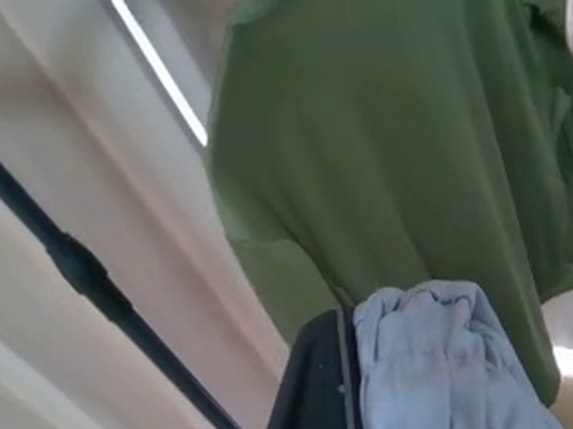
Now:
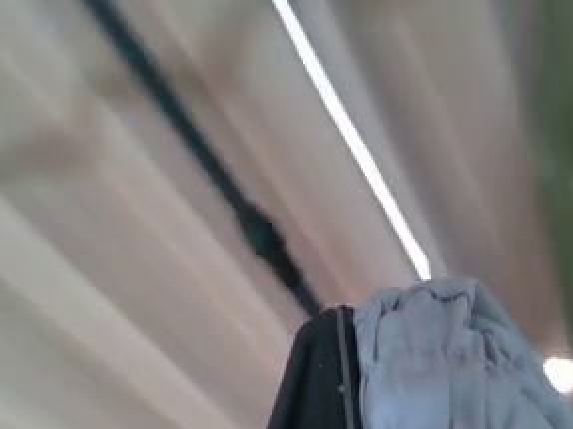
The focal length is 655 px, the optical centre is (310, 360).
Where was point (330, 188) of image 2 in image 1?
[199, 207]
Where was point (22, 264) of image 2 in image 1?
out of view
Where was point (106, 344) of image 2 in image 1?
out of view
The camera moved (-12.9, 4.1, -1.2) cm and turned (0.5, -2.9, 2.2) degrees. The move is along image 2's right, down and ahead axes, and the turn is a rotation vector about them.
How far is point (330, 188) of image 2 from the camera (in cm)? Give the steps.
In image 1: (199, 207)
Lens distortion: small
Corrected for the turn = (199, 207) rotated by (-0.5, 2.9, -2.2) degrees = (227, 218)
Shift in x = 227 − 330 = -103 px
Pixels from centre = 227 − 310 = -83 px
Depth = (focal length × move right − pixels from centre × move ahead) / shift = (655 × (-12.9) − (-83) × (-1.2)) / (-103) = (-8449.5 − 99.6) / (-103) = -8549.1 / (-103) = 83.0 cm
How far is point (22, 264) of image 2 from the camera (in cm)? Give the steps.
In image 1: out of view, so can't triangulate
Depth ≈ 83.4 cm
